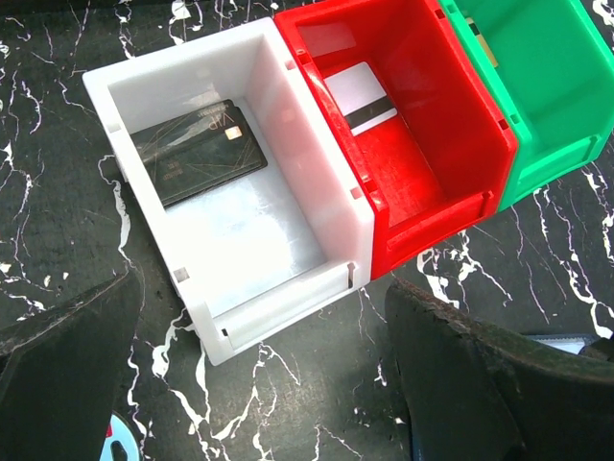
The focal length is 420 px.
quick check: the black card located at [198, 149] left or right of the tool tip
left
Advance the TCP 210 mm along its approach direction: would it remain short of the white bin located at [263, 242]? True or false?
False
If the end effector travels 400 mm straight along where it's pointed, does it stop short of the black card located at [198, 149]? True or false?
False
